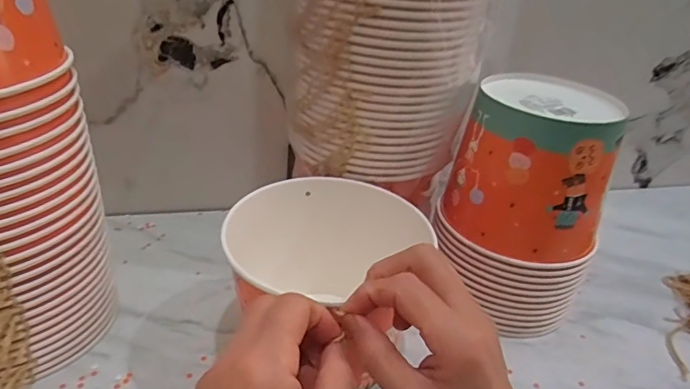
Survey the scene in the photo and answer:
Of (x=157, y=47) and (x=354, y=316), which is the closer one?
(x=354, y=316)

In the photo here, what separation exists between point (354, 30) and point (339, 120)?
80mm

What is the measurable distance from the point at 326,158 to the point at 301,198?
0.045 meters

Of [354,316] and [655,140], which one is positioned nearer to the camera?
[354,316]

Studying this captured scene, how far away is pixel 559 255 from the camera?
0.458 metres

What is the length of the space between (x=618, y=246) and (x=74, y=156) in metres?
0.623

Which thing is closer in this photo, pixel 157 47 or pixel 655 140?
pixel 157 47

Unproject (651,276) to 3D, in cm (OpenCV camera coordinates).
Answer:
(37.4, 10.0, 60.6)

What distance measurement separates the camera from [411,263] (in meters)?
0.294

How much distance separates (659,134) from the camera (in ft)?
2.488

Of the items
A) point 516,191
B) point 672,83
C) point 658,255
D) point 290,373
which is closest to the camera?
point 290,373

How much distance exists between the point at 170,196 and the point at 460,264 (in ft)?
1.173

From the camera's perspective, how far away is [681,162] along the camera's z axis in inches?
30.86

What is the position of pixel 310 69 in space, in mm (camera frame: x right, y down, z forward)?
(-31, -112, 446)

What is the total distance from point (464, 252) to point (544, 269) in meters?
0.074

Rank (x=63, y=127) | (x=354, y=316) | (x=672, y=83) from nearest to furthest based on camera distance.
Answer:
(x=354, y=316) → (x=63, y=127) → (x=672, y=83)

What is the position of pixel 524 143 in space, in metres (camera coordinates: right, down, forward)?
(0.152, -0.043, 0.419)

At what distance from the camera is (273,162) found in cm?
61.7

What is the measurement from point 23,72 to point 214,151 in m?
0.287

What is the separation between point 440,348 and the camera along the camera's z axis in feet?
0.856

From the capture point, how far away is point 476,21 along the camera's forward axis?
423 mm

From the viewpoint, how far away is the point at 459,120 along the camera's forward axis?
1.578 feet

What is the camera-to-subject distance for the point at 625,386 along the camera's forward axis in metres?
0.457
